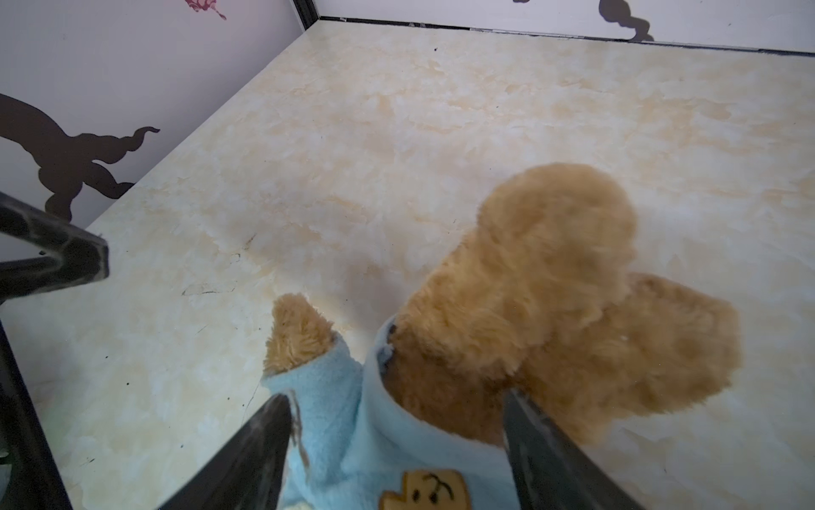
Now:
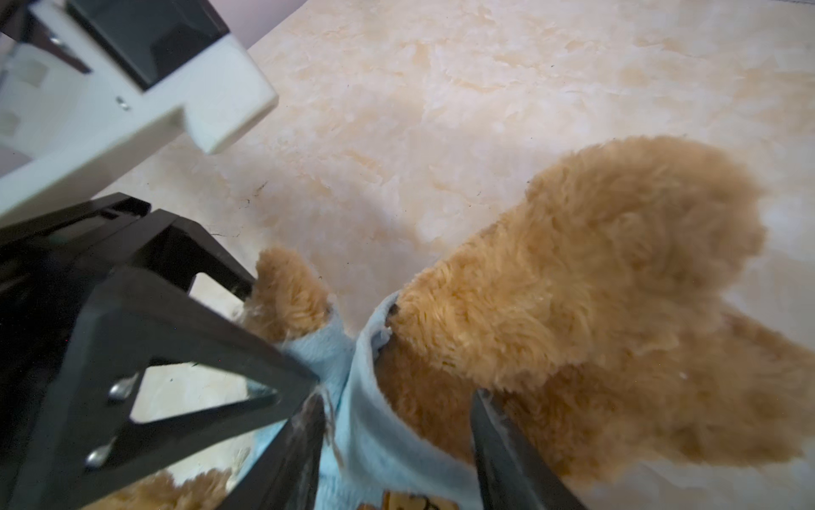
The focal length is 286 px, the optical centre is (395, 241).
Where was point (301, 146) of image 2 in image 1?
[285, 197]
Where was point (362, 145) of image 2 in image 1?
[343, 190]
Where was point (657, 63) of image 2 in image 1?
[578, 99]
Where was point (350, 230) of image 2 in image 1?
[344, 269]
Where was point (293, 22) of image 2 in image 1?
[259, 83]
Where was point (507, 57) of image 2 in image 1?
[459, 101]
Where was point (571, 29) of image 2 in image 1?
[507, 76]
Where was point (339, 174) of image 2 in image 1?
[326, 219]
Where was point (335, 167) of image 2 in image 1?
[321, 212]
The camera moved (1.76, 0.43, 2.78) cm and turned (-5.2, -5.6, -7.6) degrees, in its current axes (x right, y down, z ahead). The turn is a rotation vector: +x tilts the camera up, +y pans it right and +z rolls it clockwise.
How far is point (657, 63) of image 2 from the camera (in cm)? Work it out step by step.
Match in image 1: (578, 99)
Lens distortion: small, but non-square pixels can throw off triangulation
Estimated depth: about 27.5 cm
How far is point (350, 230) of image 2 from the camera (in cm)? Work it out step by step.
Match in image 1: (344, 269)
Lens distortion: small
Without the rotation = (344, 269) rotated by (5.2, 5.6, 7.6) degrees = (371, 238)
Shift in x = 371 - 350 = 21 px
Pixels from centre = 371 - 395 = -24 px
Depth = (focal length * move right - pixels from centre * move ahead) / shift = (286 * 1.76 - (-24) * 2.78) / 21 = (503.36 - (-66.72)) / 21 = 570.08 / 21 = 27.1 cm
